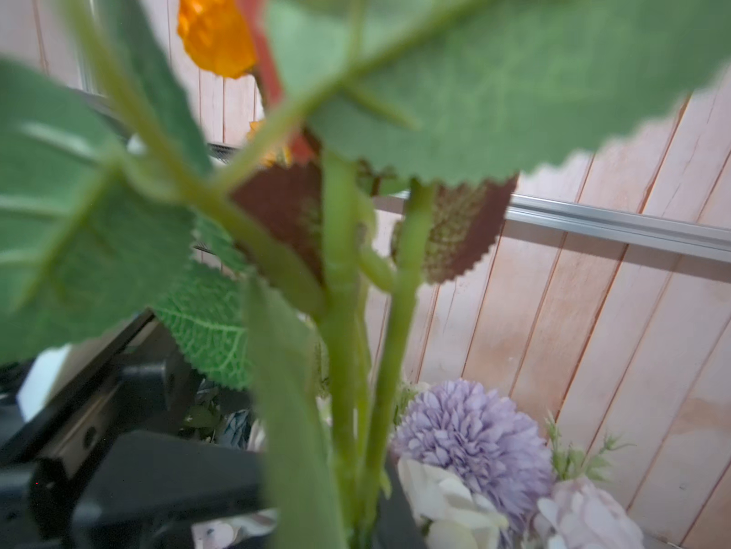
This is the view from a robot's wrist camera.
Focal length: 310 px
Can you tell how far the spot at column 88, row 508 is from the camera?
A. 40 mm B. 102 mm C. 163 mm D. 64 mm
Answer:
D
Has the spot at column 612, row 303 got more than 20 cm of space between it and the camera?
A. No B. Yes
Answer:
B
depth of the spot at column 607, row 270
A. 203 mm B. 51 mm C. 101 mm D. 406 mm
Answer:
D
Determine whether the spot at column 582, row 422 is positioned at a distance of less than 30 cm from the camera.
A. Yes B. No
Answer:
B
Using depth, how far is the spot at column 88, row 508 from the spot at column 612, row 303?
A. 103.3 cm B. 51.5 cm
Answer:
B
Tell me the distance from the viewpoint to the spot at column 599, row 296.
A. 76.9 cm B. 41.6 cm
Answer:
B
